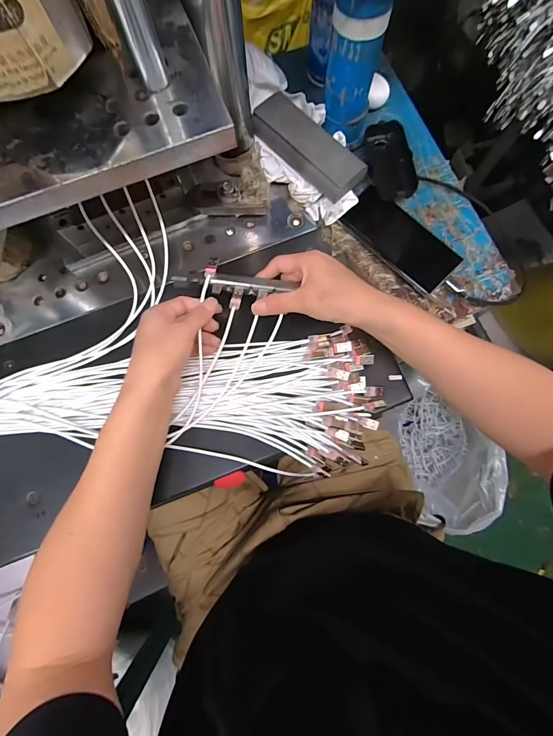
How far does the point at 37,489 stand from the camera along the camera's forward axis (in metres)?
0.405

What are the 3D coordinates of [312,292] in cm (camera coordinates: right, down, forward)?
(3.8, -8.2, 36.5)

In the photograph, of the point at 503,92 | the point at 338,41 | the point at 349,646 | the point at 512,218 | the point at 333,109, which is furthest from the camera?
the point at 512,218

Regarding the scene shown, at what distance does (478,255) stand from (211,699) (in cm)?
55.1

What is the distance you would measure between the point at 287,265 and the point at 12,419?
0.367 metres

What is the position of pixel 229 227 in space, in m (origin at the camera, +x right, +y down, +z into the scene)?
(-0.064, -0.192, 0.463)

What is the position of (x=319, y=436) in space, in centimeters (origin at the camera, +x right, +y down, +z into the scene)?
(5.1, 8.2, 40.3)

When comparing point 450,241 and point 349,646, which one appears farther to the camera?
point 450,241

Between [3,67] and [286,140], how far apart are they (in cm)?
28.9

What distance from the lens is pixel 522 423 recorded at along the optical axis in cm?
33.4

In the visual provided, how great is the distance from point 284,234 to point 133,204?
195 millimetres

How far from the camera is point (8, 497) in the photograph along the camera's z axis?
1.305 ft

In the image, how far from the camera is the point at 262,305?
389 millimetres

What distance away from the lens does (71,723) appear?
0.236 meters

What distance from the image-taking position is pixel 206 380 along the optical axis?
407 mm

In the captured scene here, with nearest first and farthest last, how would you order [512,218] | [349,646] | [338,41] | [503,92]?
[349,646] → [338,41] → [503,92] → [512,218]

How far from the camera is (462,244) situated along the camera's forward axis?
0.449 metres

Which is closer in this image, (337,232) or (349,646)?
(349,646)

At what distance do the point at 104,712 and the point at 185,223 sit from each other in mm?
498

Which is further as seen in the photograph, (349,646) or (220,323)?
(220,323)

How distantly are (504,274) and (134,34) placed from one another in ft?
1.496

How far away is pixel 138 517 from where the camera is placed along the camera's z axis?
336 millimetres

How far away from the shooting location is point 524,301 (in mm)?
957
